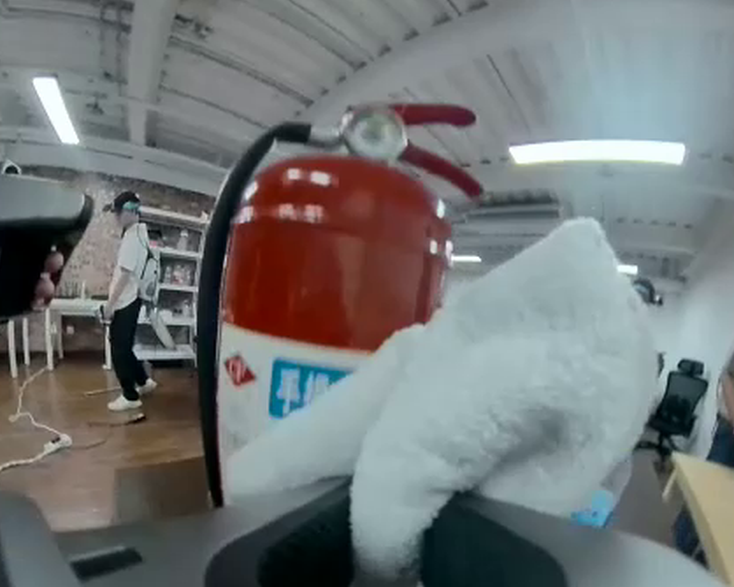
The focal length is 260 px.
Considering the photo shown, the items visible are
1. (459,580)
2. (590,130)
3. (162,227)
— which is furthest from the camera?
(162,227)

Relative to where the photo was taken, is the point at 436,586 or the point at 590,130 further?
the point at 590,130

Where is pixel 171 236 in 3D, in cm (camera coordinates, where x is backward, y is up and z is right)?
(-323.2, 84.8, -261.1)

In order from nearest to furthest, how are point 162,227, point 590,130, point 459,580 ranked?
point 459,580 → point 590,130 → point 162,227

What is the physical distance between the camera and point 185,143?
3318mm

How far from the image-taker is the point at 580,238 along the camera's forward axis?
9.0 cm

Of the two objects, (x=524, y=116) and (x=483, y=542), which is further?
(x=524, y=116)

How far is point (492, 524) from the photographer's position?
0.058 m

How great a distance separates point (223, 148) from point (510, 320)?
457.5 centimetres

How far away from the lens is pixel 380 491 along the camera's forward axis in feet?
0.232

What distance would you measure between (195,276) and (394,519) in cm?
433.0

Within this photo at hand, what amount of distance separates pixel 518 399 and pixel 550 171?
3.268m

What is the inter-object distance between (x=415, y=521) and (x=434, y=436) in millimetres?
30

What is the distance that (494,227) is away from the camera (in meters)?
3.901

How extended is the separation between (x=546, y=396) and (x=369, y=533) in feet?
0.253

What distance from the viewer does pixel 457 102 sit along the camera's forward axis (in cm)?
212.1

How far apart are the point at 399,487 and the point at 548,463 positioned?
5.4cm

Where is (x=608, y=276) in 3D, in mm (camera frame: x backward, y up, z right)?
(-76, 10, 87)

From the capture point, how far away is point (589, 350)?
84 mm

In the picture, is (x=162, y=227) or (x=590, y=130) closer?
(x=590, y=130)

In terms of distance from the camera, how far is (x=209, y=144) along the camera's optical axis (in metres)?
3.423

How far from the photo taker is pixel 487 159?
110.91 inches

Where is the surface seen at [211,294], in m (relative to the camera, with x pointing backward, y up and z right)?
(-0.159, 0.002, -0.098)
